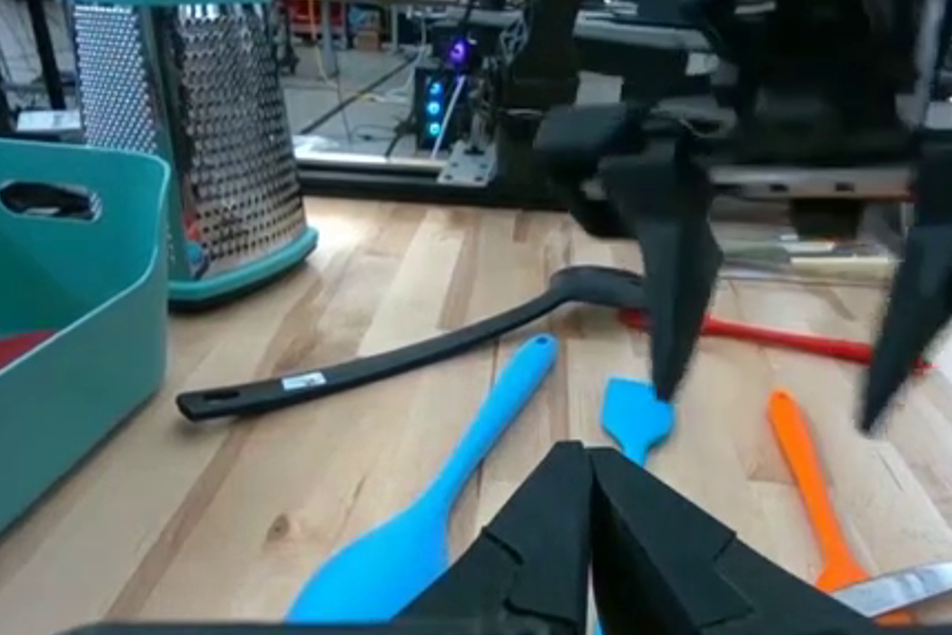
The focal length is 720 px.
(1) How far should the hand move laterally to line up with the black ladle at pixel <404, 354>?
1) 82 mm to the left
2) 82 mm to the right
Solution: 1) 82 mm to the left
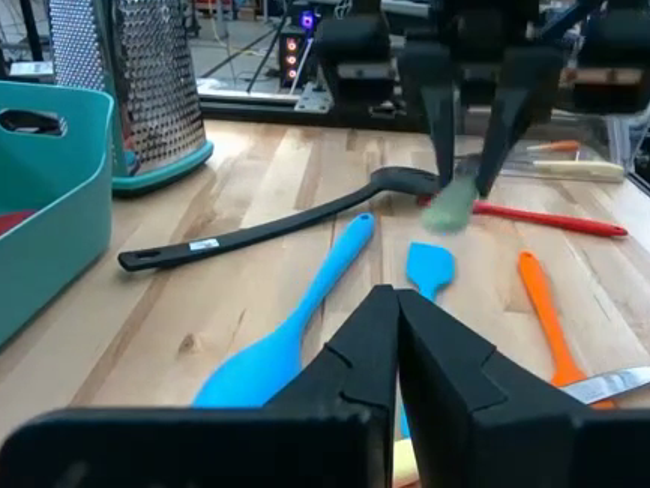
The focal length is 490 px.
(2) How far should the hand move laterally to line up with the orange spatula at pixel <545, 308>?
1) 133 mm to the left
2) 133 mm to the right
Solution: 2) 133 mm to the right
